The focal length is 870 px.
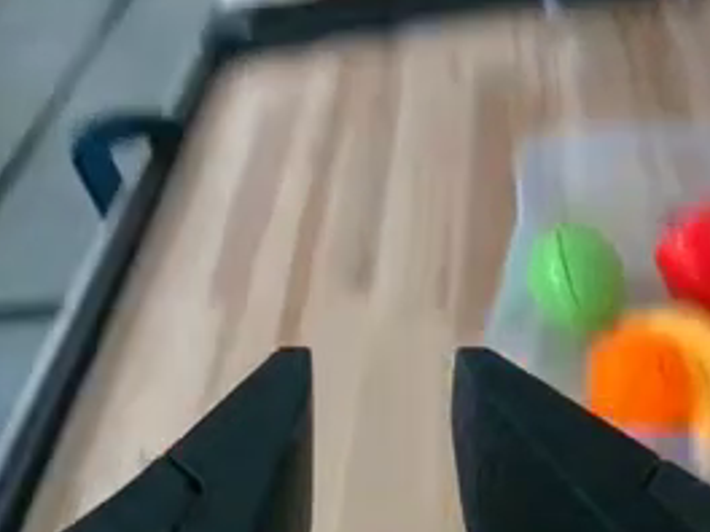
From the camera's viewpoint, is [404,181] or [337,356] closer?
[337,356]

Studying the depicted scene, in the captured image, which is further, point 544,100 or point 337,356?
point 544,100

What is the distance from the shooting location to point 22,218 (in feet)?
7.826

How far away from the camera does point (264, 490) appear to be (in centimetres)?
6.9

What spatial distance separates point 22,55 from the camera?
324.9 cm

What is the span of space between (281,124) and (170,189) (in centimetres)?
10.6

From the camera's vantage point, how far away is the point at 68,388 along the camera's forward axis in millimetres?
548

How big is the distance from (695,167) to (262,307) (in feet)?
0.936

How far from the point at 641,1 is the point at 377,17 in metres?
0.226

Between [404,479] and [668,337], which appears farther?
[404,479]

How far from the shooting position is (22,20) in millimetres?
3542

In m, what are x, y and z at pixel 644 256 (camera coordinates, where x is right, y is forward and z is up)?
(0.165, 0.506, 0.006)

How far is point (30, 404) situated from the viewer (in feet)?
1.760

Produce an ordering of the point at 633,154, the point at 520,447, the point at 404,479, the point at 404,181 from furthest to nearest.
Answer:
1. the point at 404,181
2. the point at 633,154
3. the point at 404,479
4. the point at 520,447

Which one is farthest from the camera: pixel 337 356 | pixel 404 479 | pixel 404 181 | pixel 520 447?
pixel 404 181

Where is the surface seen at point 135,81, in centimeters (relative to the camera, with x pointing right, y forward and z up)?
(-72.4, 282.7, 60.8)

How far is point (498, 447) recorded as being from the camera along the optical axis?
8.8cm

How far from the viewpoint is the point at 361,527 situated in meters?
0.426

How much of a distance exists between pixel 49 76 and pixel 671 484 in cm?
324.4

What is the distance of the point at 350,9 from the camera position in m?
0.810

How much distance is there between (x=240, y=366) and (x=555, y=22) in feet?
1.319

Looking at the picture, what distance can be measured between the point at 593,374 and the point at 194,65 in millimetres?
524

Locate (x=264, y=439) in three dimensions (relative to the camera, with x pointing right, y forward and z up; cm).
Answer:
(-0.8, 7.9, -1.6)
